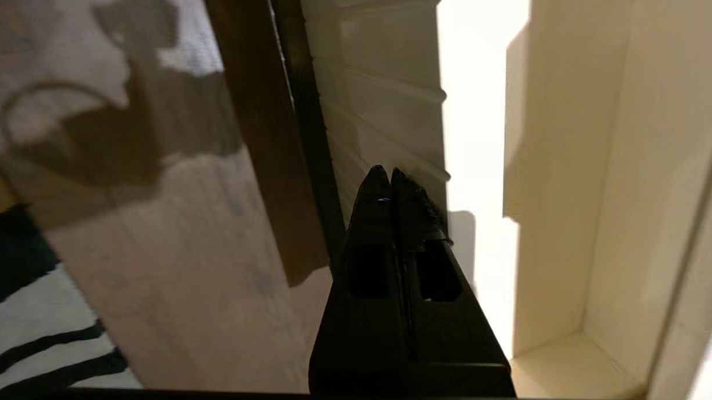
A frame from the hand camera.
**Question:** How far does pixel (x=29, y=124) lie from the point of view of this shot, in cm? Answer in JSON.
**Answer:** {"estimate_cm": 40.7}

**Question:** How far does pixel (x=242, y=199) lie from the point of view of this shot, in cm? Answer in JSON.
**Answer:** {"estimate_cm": 51.8}

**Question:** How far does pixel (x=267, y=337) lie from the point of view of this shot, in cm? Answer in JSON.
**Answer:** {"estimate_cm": 62.1}

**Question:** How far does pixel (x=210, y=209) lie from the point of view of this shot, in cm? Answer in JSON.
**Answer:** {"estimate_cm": 50.9}

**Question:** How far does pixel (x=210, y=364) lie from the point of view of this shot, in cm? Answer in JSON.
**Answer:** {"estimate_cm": 60.3}

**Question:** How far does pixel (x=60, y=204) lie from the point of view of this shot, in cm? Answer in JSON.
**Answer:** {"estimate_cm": 44.7}

